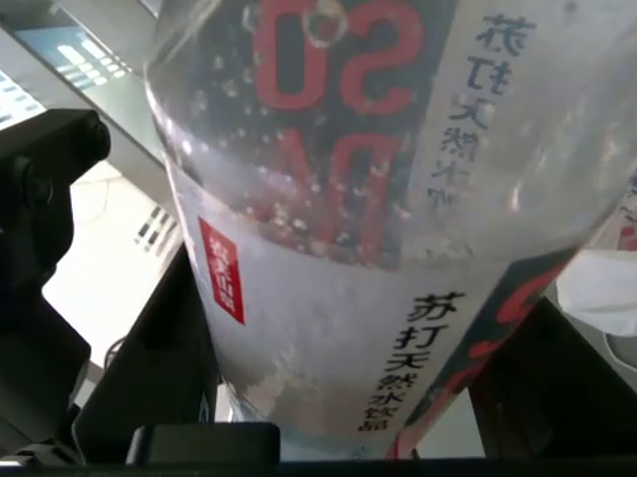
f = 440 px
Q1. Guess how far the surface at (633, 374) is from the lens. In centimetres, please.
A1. Around 114.5cm.

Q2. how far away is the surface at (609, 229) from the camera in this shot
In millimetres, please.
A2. Around 577mm.

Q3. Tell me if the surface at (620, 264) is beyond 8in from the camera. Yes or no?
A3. Yes.

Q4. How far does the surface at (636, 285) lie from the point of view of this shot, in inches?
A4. Around 19.2in.

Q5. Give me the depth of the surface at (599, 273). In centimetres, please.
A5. Around 50.5cm.

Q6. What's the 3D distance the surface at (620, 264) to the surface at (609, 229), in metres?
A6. Around 0.109m.

